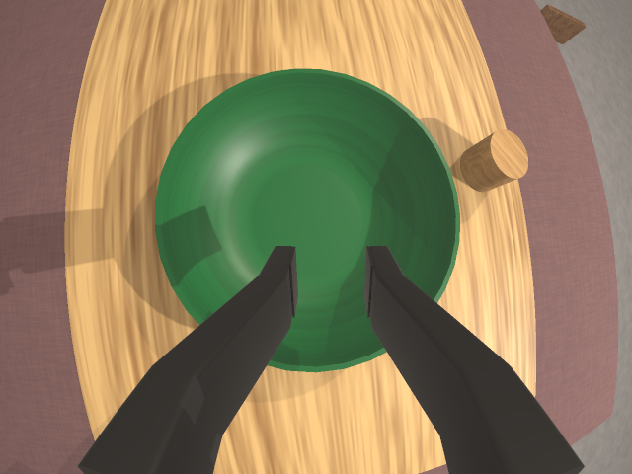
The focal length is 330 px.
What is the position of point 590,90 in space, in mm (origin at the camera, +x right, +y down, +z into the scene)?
(1471, -799, 1239)

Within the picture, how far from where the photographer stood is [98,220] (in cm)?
17.9

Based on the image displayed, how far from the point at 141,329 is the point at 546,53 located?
45.4cm

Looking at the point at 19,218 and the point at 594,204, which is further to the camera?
the point at 594,204

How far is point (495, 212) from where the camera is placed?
0.225m

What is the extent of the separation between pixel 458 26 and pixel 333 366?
30.2 cm

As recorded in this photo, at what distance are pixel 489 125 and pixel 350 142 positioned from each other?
12.8 centimetres

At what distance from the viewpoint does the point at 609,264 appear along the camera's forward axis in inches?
9.70

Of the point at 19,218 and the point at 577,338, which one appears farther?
the point at 577,338

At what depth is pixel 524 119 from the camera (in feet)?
0.801

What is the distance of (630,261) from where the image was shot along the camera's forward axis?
1.142 metres

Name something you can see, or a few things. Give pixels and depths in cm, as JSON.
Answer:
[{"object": "bowl", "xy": [310, 195], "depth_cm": 19.9}, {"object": "cylinder", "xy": [494, 161], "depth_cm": 18.7}]

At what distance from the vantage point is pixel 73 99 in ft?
0.604

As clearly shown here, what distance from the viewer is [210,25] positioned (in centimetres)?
20.7

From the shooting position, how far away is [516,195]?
23.1 centimetres

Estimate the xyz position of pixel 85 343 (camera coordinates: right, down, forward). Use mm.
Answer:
(-146, 67, 168)

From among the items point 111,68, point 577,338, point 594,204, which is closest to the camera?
point 111,68

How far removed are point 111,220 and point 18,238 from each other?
82 mm
